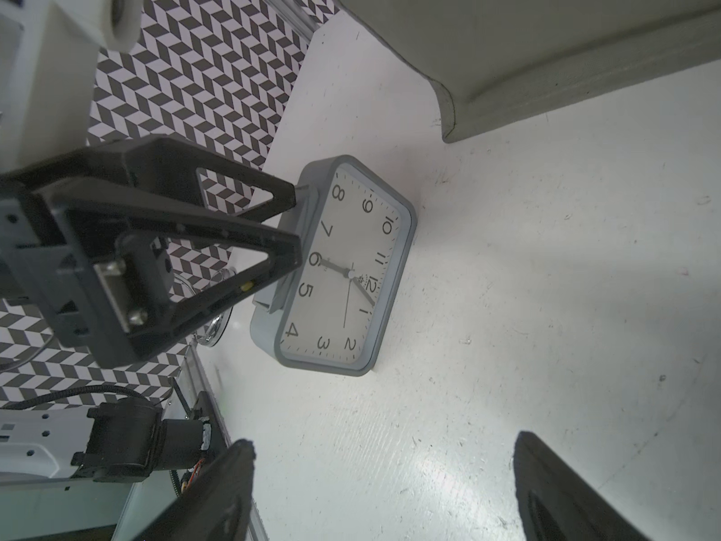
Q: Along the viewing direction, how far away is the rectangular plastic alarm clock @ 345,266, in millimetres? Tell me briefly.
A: The estimated depth of the rectangular plastic alarm clock @ 345,266 from the camera is 227 mm.
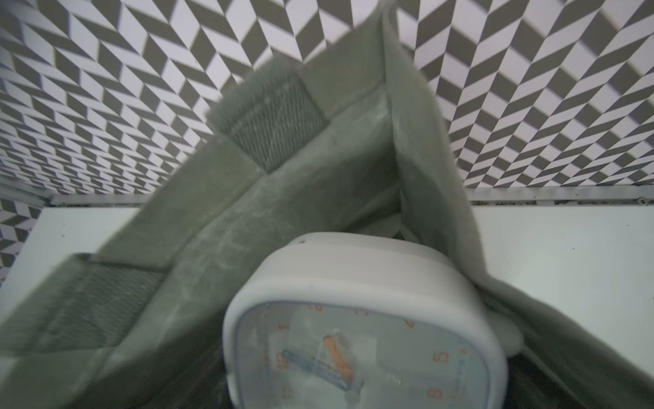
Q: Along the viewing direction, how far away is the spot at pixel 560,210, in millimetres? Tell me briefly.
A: The estimated depth of the spot at pixel 560,210 from the camera is 347 mm.
